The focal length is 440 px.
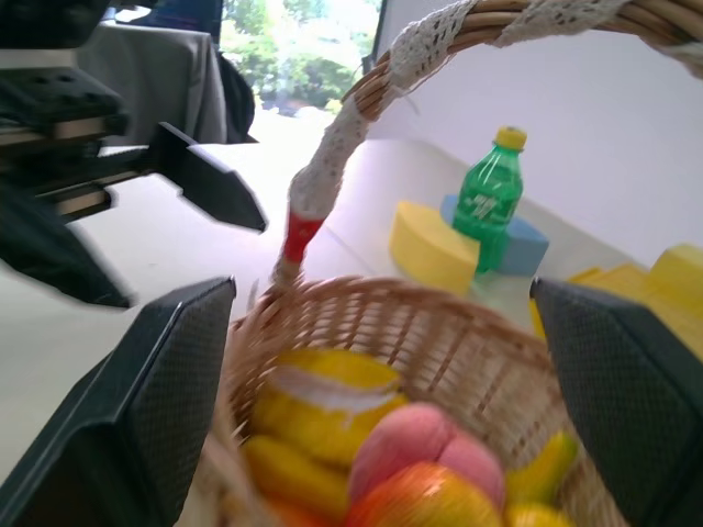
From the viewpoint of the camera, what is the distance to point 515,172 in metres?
0.450

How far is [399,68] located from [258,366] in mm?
171

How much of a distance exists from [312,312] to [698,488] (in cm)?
21.3

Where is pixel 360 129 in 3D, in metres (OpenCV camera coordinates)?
(0.006, -0.052, 0.168)

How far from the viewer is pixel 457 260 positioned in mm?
426

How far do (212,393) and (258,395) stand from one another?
168 mm

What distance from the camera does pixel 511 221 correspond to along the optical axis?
509mm

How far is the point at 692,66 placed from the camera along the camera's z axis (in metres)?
0.110

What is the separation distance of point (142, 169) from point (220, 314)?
14.9 cm

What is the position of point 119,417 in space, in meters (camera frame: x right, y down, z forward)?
(-0.030, 0.020, 0.056)

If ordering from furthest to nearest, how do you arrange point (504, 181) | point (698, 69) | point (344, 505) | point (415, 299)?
1. point (504, 181)
2. point (415, 299)
3. point (344, 505)
4. point (698, 69)

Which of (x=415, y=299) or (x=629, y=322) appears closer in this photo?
(x=629, y=322)

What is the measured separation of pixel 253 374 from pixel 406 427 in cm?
9.3

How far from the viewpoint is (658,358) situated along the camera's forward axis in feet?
0.211

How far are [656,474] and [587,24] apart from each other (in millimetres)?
111

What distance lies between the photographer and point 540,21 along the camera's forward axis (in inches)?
4.75

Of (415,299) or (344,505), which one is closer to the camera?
(344,505)

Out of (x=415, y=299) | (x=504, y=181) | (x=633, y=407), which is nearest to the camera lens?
(x=633, y=407)

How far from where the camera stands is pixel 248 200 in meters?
0.196

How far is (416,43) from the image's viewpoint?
0.462 feet

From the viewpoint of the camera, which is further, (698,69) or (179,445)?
(698,69)

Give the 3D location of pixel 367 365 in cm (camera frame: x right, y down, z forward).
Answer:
(1.3, 5.9, 24.9)

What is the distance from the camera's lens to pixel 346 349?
0.277m
